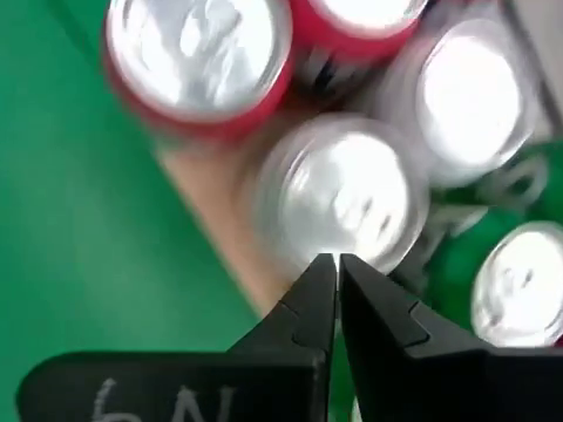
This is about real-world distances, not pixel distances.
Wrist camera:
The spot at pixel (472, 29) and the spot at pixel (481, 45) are 0.7 centimeters apart.
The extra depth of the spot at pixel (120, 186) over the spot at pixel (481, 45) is 12.8 centimeters.
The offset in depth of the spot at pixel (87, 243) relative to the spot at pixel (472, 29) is 12.5 centimeters.
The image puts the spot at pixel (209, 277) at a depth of 28.7 centimeters.
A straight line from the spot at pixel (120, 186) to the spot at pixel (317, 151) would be 18.9 centimeters long.
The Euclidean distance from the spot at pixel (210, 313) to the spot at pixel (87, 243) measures 9.9 centimeters.
